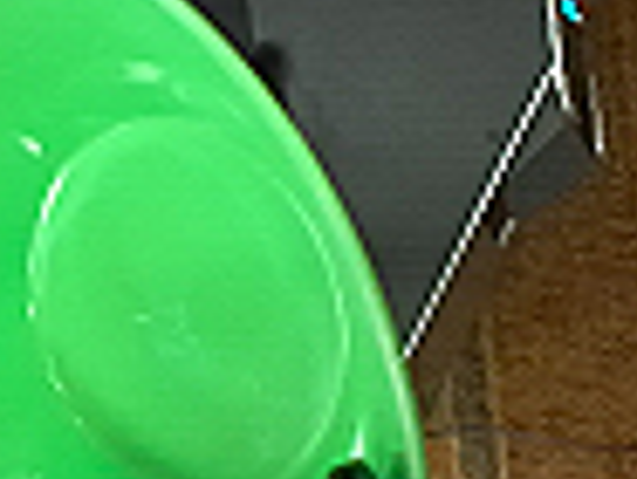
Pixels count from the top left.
Between pixel 366,51 and pixel 208,407, which is at greater depth?
=> pixel 366,51
is pixel 599,78 nearer to camera compared to pixel 181,236
=> no
which one closer to camera, pixel 85,10 or pixel 421,352?
=> pixel 85,10
